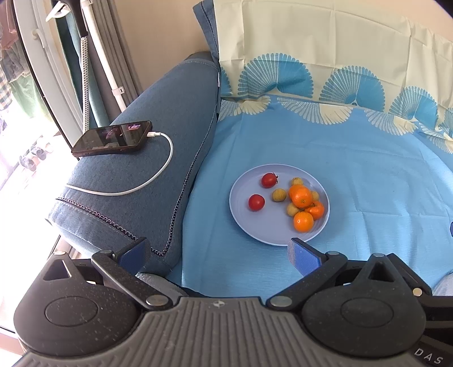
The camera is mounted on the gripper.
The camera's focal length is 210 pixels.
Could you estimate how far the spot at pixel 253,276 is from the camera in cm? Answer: The camera is separated from the spot at pixel 253,276 by 32.0 cm.
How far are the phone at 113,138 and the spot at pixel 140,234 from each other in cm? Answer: Measured point to point, the phone at 113,138 and the spot at pixel 140,234 are 17.6 cm apart.
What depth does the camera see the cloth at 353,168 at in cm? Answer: From the viewpoint of this photo, the cloth at 353,168 is 44.6 cm away.
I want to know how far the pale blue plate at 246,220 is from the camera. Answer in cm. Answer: The estimated depth of the pale blue plate at 246,220 from the camera is 38.1 cm.
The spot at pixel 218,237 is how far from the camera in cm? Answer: Seen from the camera, the spot at pixel 218,237 lies at a depth of 36.9 cm.
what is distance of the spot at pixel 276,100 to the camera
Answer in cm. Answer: Looking through the camera, the spot at pixel 276,100 is about 64.6 cm away.
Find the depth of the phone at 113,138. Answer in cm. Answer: Relative to the camera, the phone at 113,138 sits at a depth of 32.6 cm.
